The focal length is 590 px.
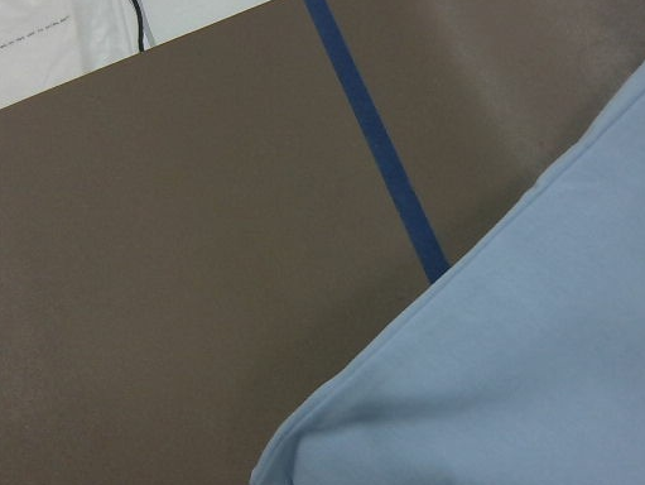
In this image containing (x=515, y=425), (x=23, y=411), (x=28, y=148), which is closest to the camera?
(x=515, y=425)

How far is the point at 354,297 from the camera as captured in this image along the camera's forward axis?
0.246 m

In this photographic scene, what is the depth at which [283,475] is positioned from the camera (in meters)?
0.225

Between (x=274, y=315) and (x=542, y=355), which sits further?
(x=274, y=315)

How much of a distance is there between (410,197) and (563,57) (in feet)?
0.324

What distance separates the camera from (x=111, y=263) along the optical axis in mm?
275

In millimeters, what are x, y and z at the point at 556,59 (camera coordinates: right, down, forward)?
(108, -85, 266)

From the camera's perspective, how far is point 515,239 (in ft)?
0.787

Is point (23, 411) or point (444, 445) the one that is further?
point (23, 411)

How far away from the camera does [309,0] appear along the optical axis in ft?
1.005

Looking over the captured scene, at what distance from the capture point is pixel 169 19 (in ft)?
1.518

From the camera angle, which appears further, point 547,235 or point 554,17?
point 554,17

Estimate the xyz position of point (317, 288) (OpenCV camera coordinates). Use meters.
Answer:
(-0.002, 0.020, 0.251)

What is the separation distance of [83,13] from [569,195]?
416mm

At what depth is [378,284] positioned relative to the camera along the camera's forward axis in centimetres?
24.6

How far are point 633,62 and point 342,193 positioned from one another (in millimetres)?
145

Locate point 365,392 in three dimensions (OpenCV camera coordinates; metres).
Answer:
(0.017, 0.059, 0.231)

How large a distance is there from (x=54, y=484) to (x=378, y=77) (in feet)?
0.742

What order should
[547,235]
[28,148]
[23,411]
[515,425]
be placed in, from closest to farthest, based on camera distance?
1. [515,425]
2. [547,235]
3. [23,411]
4. [28,148]

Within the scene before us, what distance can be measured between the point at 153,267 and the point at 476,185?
0.149 m

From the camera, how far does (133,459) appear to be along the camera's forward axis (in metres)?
0.241

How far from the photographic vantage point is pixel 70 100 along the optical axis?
1.028 ft

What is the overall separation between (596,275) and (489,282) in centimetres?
4.2
